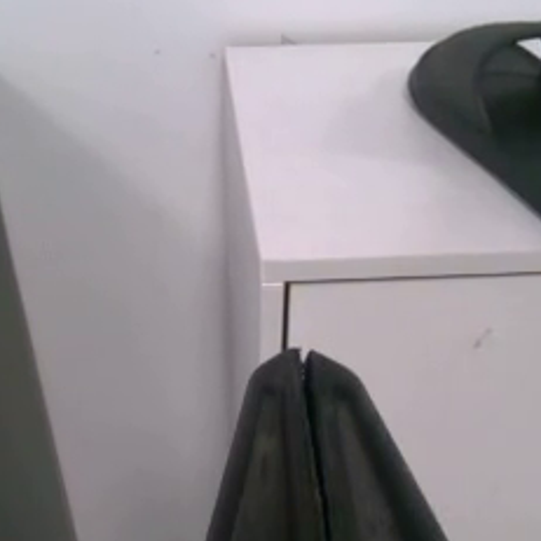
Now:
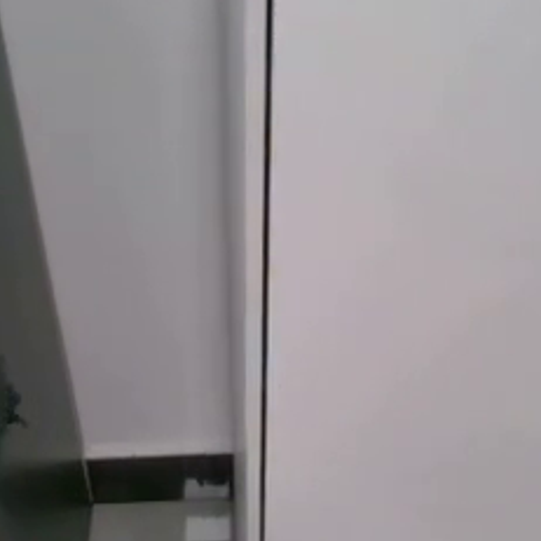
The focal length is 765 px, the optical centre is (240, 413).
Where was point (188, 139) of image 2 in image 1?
[192, 396]
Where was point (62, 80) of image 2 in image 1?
[77, 357]
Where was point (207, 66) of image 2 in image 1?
[207, 342]
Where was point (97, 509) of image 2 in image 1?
out of view
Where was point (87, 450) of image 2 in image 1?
out of view
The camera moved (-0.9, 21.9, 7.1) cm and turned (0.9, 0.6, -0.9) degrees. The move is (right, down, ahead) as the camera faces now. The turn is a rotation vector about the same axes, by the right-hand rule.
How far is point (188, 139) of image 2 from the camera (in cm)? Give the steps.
In image 1: (192, 396)
Lens distortion: small
Corrected for the turn = (192, 396) rotated by (-0.9, -0.6, 0.9) degrees = (184, 407)
Shift in y = 407 − 139 = 268 px
Pixels from centre = 407 − 413 = -6 px
Depth = (focal length × move down − pixels from centre × move ahead) / shift = (765 × 21.9 − (-6) × 7.1) / 268 = (16753.5 − (-42.6)) / 268 = 16796.1 / 268 = 62.7 cm
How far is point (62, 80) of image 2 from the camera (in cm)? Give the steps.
In image 1: (77, 357)
Lens distortion: small
Corrected for the turn = (77, 357) rotated by (-0.9, -0.6, 0.9) degrees = (70, 366)
Shift in y = 366 − 80 = 286 px
Pixels from centre = 366 − 413 = -47 px
Depth = (focal length × move down − pixels from centre × move ahead) / shift = (765 × 21.9 − (-47) × 7.1) / 286 = (16753.5 − (-333.7)) / 286 = 17087.2 / 286 = 59.7 cm
